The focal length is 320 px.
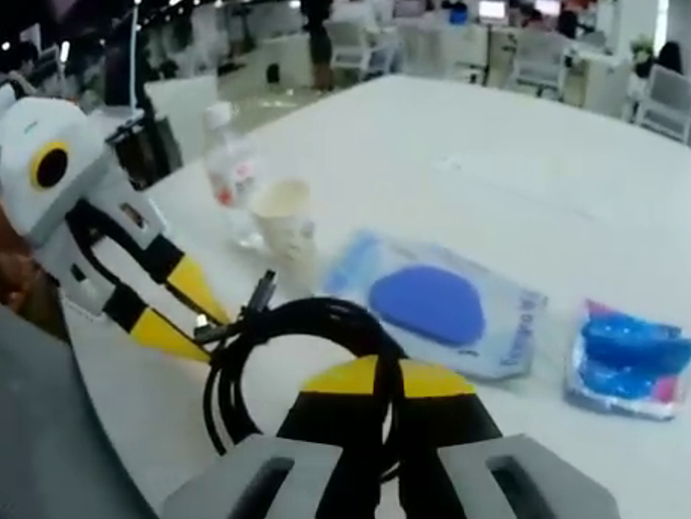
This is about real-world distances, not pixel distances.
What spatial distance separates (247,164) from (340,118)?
45.8 centimetres

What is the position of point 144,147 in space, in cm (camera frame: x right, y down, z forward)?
(-113.6, -56.7, 144.7)

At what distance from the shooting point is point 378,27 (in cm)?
246.3

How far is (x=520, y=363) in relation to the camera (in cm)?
22.1

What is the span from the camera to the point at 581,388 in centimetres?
19.0

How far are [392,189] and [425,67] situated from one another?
3.021 metres

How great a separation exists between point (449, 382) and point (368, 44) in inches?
122.70

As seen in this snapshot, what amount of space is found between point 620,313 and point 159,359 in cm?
46.5

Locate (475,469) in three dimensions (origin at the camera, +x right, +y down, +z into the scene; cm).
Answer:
(2.5, 4.5, 5.3)

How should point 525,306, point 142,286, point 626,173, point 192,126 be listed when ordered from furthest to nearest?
point 192,126 > point 626,173 > point 142,286 > point 525,306

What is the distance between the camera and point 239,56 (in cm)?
423.3

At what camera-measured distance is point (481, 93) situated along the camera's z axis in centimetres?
81.4

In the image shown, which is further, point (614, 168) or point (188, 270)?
point (614, 168)

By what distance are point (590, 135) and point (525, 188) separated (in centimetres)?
36.8

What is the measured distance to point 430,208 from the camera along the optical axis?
1.356 ft

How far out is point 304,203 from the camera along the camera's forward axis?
0.318 metres

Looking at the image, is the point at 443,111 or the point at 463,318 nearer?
the point at 463,318

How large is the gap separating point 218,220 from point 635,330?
1.771 ft

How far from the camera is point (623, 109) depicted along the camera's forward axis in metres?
1.748

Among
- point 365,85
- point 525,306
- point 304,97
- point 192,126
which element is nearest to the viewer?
point 525,306

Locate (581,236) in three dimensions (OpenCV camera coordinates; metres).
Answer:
(0.299, -0.021, 0.330)

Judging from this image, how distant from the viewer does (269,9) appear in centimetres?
386.6

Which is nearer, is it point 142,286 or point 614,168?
point 142,286
